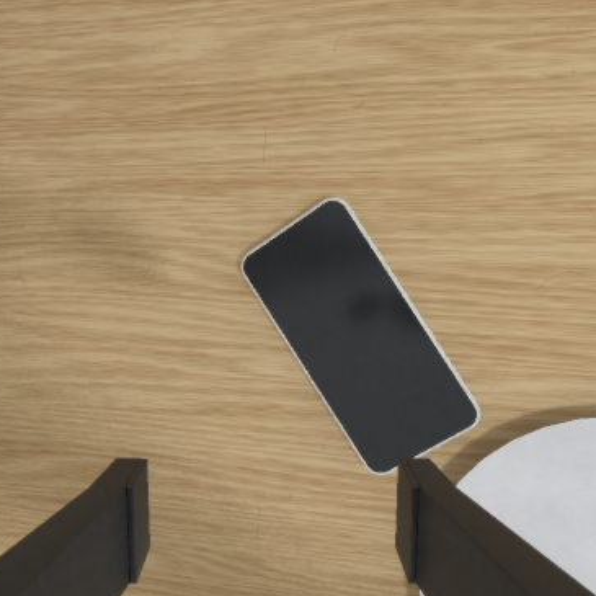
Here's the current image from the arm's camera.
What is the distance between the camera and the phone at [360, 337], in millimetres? around 375 millimetres
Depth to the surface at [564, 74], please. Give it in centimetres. around 35.0 centimetres
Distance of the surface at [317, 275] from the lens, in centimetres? around 37.7 centimetres
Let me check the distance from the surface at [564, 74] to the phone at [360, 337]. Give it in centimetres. around 18.1 centimetres
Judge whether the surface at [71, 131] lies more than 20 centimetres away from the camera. yep
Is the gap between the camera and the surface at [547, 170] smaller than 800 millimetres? yep
